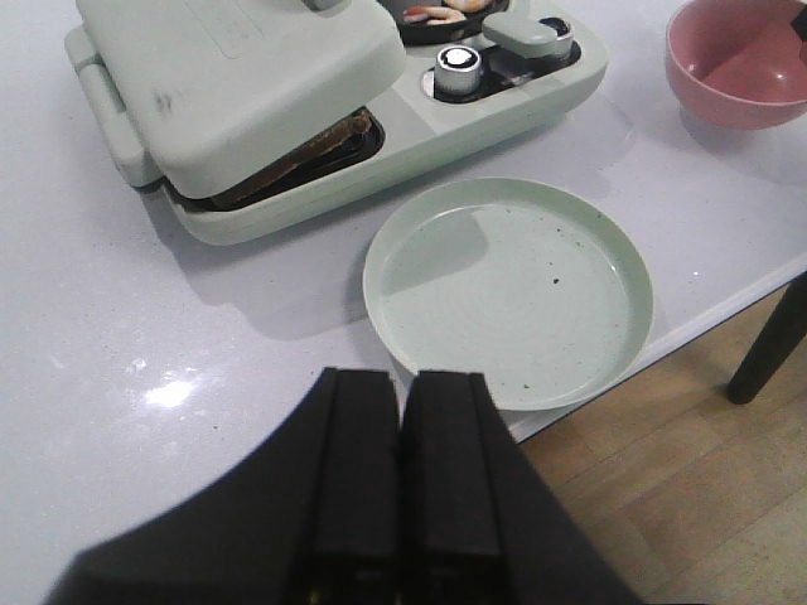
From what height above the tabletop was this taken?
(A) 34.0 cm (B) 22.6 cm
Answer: (A) 34.0 cm
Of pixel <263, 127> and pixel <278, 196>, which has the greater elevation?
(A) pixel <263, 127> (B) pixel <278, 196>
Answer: (A) pixel <263, 127>
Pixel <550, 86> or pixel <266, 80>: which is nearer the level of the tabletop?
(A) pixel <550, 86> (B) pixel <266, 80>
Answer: (A) pixel <550, 86>
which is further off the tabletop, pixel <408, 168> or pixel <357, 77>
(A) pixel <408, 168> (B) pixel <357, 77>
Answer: (B) pixel <357, 77>
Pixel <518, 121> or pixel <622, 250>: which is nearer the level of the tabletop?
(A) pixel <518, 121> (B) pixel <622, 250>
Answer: (B) pixel <622, 250>
